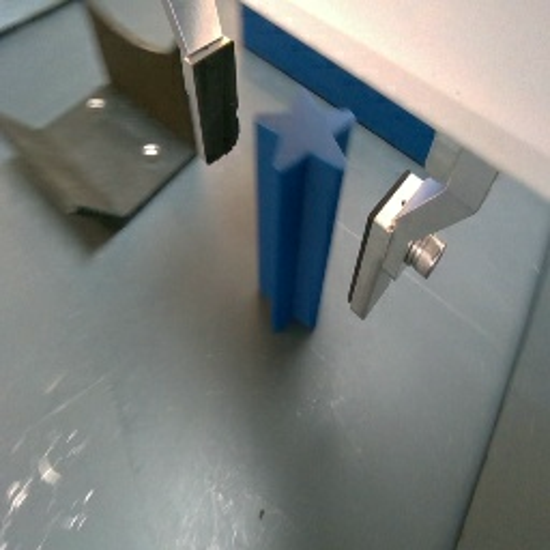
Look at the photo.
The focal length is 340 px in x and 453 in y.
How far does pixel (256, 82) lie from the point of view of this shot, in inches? 12.9 in, roughly.
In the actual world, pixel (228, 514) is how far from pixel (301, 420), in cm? Around 5.2 cm.
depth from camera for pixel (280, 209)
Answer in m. Roughly 0.143 m.
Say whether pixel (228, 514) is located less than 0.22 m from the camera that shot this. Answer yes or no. Yes
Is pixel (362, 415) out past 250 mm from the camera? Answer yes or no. No
